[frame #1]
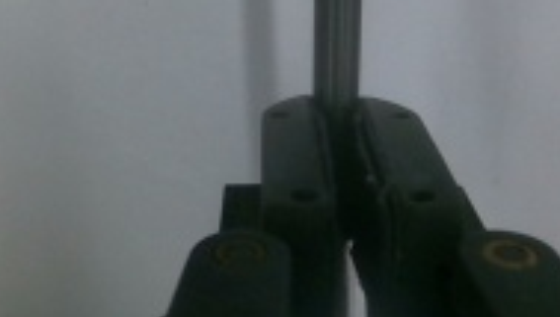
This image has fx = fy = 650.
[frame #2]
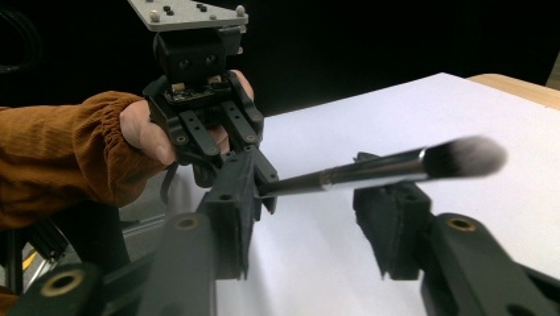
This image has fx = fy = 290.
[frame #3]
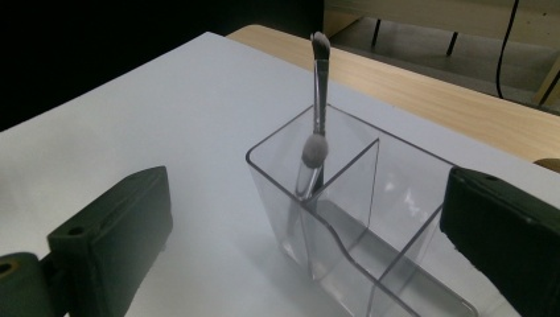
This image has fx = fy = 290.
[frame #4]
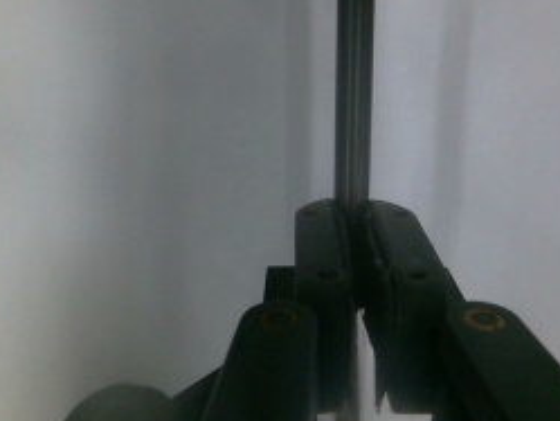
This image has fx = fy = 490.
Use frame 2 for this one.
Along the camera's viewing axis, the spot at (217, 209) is 76 mm out.
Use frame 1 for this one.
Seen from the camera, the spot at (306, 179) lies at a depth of 77 mm.
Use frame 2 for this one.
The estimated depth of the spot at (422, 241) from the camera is 70 mm.
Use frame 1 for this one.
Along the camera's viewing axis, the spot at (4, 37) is 161 mm out.
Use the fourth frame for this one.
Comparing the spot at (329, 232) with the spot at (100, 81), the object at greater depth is the spot at (100, 81).
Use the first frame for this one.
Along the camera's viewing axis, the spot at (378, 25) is 158 mm out.
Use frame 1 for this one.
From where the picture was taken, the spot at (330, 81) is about 92 mm away.
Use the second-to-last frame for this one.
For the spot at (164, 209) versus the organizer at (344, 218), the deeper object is the organizer at (344, 218).
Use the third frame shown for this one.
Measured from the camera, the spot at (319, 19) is 1232 mm away.
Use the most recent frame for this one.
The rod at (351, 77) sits 87 mm from the camera.
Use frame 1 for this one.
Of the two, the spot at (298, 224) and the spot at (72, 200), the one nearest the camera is the spot at (298, 224).
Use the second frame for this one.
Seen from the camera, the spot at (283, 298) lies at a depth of 218 mm.
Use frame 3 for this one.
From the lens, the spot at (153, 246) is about 76 mm away.
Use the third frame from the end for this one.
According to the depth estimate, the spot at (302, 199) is 310 mm from the camera.
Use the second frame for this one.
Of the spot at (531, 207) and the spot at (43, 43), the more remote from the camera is the spot at (43, 43).
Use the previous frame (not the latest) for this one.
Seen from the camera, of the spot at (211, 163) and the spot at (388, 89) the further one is the spot at (388, 89).
